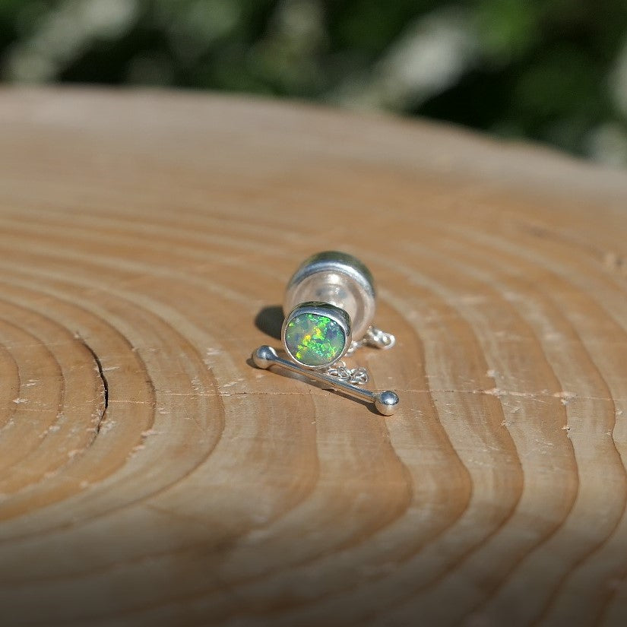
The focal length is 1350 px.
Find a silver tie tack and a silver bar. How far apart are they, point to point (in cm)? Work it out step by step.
Silver tie tack: at (331, 325), depth ≈ 14.8 cm
Silver bar: at (378, 399), depth ≈ 13.6 cm
Offset in the image plane ≈ 0.9 cm
Depth offset = 14.8 − 13.6 = 1.2 cm
Total distance = √(offset in the image plane² + depth offset²) = √(0.9² + 1.2²) = 1.5 cm
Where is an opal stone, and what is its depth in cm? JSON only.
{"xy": [314, 339], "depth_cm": 14.7}
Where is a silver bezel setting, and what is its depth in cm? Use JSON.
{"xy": [325, 313], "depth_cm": 14.8}
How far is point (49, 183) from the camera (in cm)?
19.7
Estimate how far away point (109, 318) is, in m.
0.151
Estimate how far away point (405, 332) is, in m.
0.156
